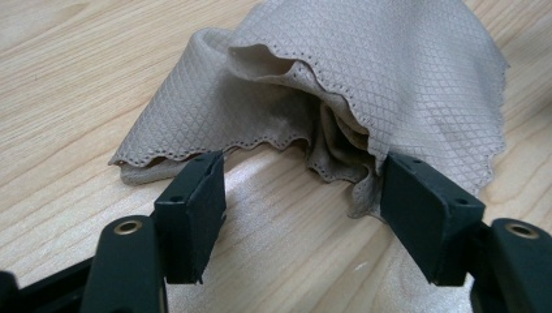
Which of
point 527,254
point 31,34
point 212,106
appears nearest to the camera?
point 527,254

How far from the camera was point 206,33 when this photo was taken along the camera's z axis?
0.098 meters

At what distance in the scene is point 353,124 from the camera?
8.0cm

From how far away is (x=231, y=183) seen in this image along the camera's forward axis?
0.112 meters

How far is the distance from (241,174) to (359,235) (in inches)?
1.99

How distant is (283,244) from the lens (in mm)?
100

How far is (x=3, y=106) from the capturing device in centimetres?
13.1

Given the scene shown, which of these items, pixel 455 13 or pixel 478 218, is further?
pixel 455 13

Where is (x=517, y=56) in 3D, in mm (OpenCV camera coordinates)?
(129, -54, 150)

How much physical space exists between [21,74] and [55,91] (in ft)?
0.079

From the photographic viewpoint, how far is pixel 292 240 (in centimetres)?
10.1

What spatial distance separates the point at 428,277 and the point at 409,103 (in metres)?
0.053

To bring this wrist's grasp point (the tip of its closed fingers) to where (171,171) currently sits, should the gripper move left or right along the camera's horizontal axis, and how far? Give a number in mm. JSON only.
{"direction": "left", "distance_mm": 47}

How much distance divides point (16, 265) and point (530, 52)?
25.1cm

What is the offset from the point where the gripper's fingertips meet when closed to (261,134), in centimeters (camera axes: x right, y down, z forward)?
(-1.6, -1.6, 0.3)

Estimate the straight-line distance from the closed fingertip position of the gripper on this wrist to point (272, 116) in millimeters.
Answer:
26

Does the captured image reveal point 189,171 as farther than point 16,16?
No

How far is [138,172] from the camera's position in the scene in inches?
4.27

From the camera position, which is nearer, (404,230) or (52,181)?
(404,230)

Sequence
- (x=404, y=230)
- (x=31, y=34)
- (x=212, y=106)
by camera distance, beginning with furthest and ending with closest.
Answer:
(x=31, y=34) > (x=212, y=106) > (x=404, y=230)

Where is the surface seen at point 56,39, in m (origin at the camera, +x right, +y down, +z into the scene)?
(-0.122, -0.065, 0.156)

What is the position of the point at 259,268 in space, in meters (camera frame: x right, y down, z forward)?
(-0.006, 0.038, 0.096)

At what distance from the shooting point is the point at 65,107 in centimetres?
13.1

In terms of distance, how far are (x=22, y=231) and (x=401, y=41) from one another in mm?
148

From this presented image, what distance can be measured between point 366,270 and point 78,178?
0.379 ft

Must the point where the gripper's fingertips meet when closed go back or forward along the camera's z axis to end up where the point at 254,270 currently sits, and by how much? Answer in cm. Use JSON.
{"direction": "back", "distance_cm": 1.8}

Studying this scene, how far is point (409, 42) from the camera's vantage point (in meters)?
0.096
